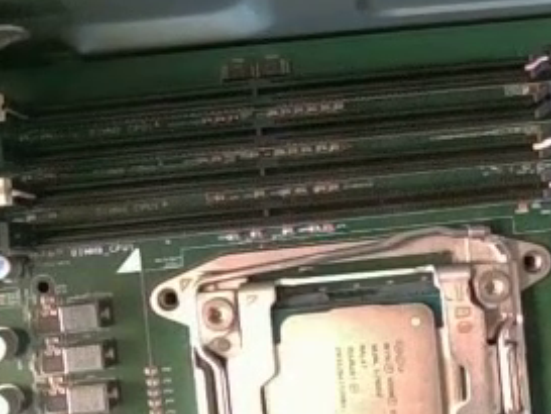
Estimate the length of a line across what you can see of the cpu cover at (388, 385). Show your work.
True size ≈ 8.3 cm
Opposite edges: (198, 408), (525, 370)
Apparent size = √((525 − 198)² + (408 − 370)²) = 329 px
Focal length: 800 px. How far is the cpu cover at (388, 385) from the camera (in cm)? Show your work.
Depth = focal length × true size ÷ apparent size = 800 × 8.3 ÷ 329 = 20.2 cm
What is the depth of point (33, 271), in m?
0.205
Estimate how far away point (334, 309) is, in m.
0.198
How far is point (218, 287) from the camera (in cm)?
20.3
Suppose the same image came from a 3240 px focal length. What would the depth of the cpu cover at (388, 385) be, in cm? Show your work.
Depth = focal length × true size ÷ apparent size = 3240 × 8.3 ÷ 329 = 81.7 cm
